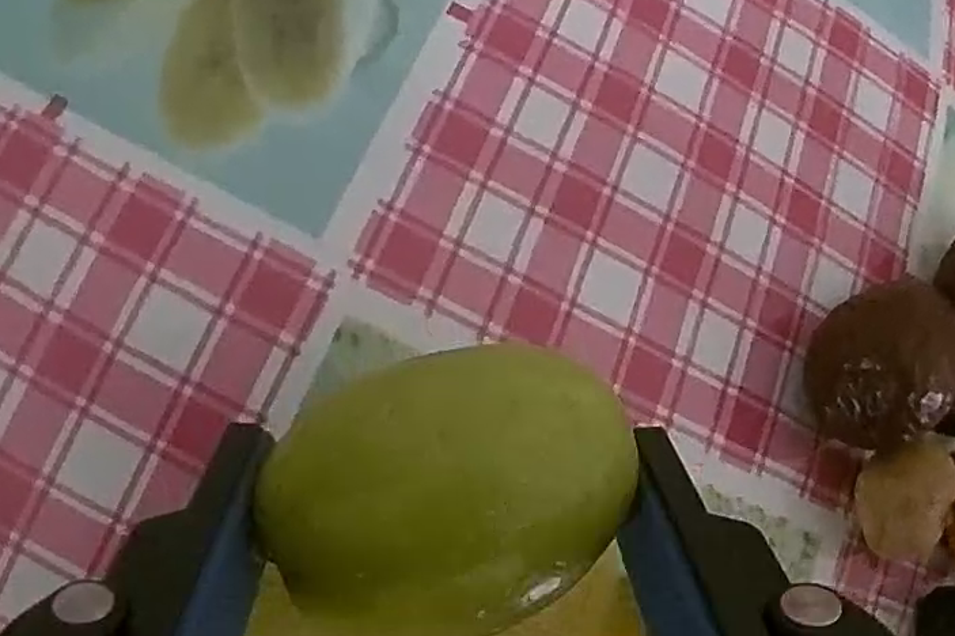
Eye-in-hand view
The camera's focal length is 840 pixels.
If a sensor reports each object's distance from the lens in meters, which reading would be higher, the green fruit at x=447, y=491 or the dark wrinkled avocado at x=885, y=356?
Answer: The dark wrinkled avocado.
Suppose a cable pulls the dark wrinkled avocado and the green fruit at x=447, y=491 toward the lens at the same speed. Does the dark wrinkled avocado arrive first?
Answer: No.
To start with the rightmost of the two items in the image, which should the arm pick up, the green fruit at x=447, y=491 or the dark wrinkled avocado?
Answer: The dark wrinkled avocado.
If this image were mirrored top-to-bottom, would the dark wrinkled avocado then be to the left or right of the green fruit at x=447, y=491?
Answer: Right.
